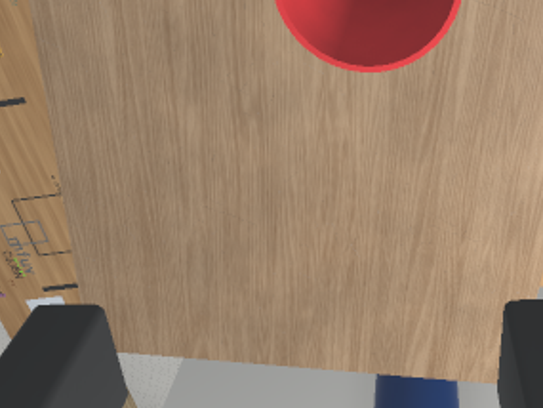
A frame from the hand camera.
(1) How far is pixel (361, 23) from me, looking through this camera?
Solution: 33.9cm
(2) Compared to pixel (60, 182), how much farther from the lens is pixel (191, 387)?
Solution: 35.9cm
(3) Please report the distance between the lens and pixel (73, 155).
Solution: 48.9cm
